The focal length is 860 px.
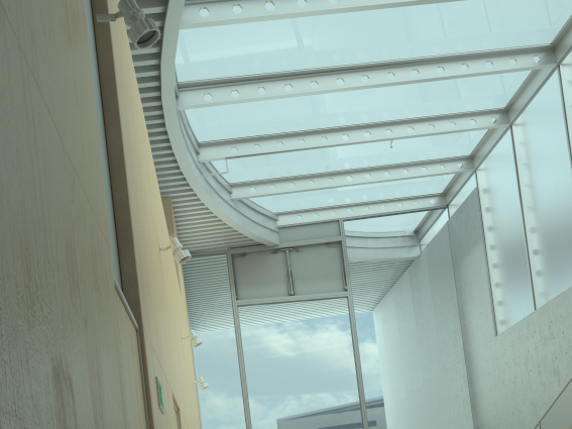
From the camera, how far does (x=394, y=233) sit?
15.5m

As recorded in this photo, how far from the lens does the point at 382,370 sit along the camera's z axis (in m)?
14.6

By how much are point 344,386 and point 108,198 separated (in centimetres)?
1121

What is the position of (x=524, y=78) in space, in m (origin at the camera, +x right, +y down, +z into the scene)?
(3.05, -1.68, 11.64)

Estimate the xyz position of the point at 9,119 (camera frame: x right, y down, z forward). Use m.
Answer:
(-0.43, -0.13, 1.48)

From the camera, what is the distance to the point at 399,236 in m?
15.5

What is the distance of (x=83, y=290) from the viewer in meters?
2.04

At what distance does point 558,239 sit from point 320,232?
533cm

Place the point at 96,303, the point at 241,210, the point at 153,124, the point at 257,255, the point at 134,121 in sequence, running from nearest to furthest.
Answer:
the point at 96,303
the point at 134,121
the point at 153,124
the point at 241,210
the point at 257,255

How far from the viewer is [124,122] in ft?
14.3

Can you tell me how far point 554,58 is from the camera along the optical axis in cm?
1089

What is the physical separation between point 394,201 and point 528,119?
4.14 metres

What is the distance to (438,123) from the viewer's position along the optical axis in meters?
12.4

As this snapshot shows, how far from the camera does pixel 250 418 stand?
46.6 feet

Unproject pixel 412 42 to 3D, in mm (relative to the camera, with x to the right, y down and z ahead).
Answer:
(1414, -1817, 10276)

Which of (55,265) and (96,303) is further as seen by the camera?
(96,303)

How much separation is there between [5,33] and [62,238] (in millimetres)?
425

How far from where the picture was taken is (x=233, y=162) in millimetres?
12806

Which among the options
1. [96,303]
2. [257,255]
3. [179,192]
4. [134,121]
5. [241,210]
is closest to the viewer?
[96,303]

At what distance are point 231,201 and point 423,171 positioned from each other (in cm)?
319

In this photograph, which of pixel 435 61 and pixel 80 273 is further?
pixel 435 61

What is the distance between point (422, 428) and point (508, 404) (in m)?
2.16

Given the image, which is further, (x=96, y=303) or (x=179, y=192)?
(x=179, y=192)
